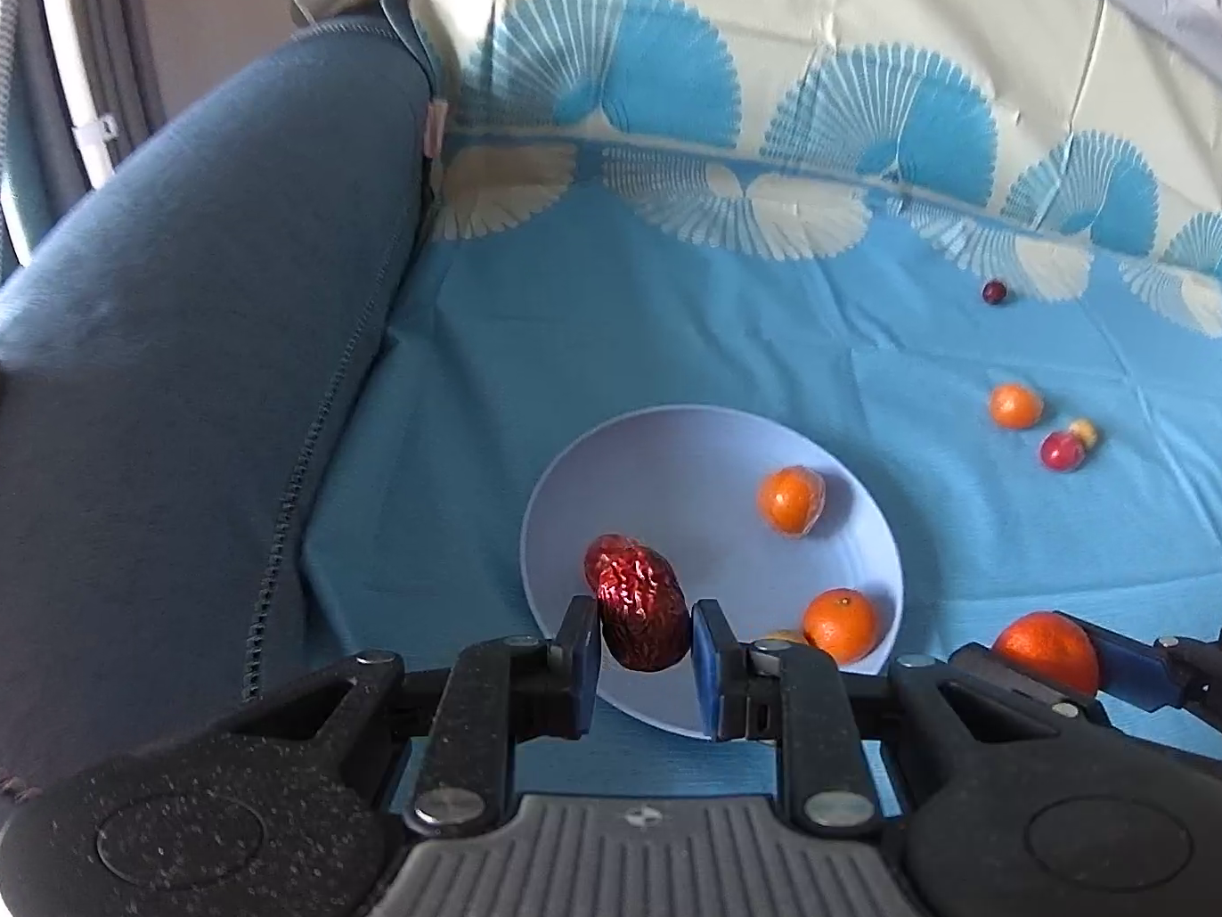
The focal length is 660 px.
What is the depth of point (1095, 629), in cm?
16.1
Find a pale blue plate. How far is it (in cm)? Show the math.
Location: (669, 475)
Edges: (526, 509), (897, 552)
Size in pixels = √((897 - 526)² + (552 - 509)²) = 373 px
Actual size ≈ 20.0 cm
Distance = focal length · actual size / size in pixels = 660 · 20.0 / 373 = 35.4 cm
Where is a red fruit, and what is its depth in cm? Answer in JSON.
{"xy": [634, 584], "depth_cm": 14.7}
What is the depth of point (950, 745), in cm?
7.0
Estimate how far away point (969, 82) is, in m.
0.550
